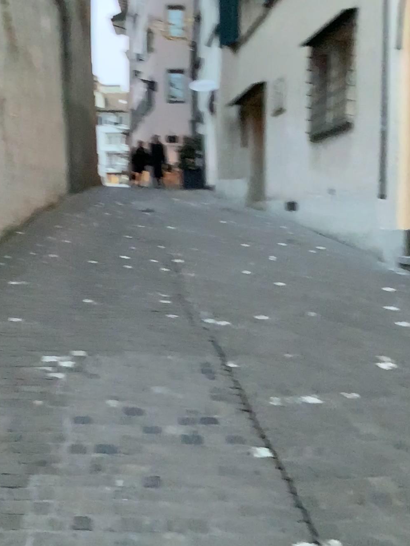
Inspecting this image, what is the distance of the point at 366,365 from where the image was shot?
14.4 feet

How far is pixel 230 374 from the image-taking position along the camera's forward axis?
4194mm

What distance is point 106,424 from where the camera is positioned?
338 cm

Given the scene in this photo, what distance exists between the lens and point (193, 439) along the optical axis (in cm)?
328

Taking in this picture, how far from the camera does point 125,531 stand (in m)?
2.44

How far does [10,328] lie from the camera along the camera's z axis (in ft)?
15.7

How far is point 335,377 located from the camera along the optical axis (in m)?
4.17

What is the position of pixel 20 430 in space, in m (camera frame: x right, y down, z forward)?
(-0.91, 0.78, 3.21)

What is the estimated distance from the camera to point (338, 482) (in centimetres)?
292

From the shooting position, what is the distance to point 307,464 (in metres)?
3.08
